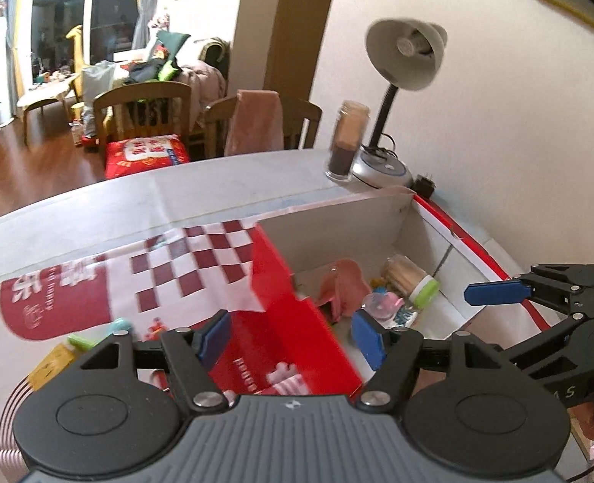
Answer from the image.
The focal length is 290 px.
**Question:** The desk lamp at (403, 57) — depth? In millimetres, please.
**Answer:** The range from the camera to the desk lamp at (403, 57) is 403mm.

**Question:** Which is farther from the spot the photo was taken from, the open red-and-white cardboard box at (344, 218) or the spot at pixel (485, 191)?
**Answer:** Comparing the open red-and-white cardboard box at (344, 218) with the spot at pixel (485, 191), the object at greater depth is the spot at pixel (485, 191).

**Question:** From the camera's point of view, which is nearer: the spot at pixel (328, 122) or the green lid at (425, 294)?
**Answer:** Depth-wise, of the spot at pixel (328, 122) and the green lid at (425, 294), the nearer is the green lid at (425, 294).

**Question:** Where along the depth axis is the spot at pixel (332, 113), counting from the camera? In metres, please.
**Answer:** In camera coordinates, the spot at pixel (332, 113) has a depth of 1.058m.

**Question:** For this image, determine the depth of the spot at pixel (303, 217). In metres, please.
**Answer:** The camera is separated from the spot at pixel (303, 217) by 0.347m.

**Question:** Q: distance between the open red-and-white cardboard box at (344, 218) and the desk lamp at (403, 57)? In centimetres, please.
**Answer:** The 3D distance between the open red-and-white cardboard box at (344, 218) and the desk lamp at (403, 57) comes to 32.0cm.

